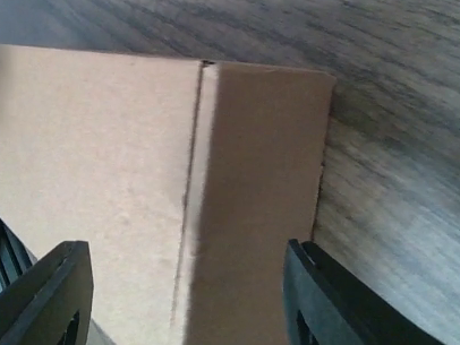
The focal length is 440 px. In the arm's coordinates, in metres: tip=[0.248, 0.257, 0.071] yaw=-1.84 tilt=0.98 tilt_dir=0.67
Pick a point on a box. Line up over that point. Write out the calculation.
Box: pixel (178, 164)
Going straight down, the gripper lands at: (341, 231)
Offset right in the picture ≈ -0.014 m
Offset up in the picture ≈ 0.021 m
Picture right, in the arm's axes = (cos(yaw), sin(yaw)) = (cos(-1.84), sin(-1.84)) = (-0.266, -0.964)
Picture up, in the arm's axes = (-sin(yaw), cos(yaw)) = (0.964, -0.266)
Move = offset right · picture right + offset up · picture up = -0.014 · (-0.266, -0.964) + 0.021 · (0.964, -0.266) = (0.024, 0.008) m
Goal = tip + move = (0.248, 0.257) + (0.024, 0.008) = (0.272, 0.265) m
Length of the move = √(0.024² + 0.008²) = 0.025 m
Lined up to begin with (within 0.02 m)? 0.025 ≥ 0.02, so no
